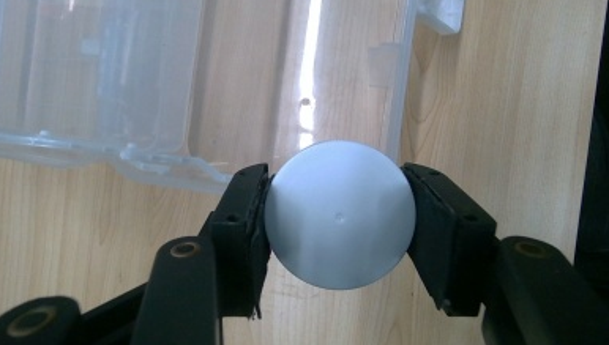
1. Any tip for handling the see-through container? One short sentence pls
Grip it gently by a rim or side wall, since thin clear plastic can flex or crack if squeezed hard.
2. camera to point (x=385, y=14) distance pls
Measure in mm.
287 mm.
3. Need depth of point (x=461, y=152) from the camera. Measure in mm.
279 mm.
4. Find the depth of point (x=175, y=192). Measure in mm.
324 mm.
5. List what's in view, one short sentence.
A black gripper, a round pale grey object, and a clear plastic box on a light wood-grain surface.
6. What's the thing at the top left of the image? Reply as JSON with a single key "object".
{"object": "clear plastic box"}
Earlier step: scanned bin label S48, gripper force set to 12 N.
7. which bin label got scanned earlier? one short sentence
The scanned bin label was S48.
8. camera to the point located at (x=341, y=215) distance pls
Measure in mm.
84 mm.
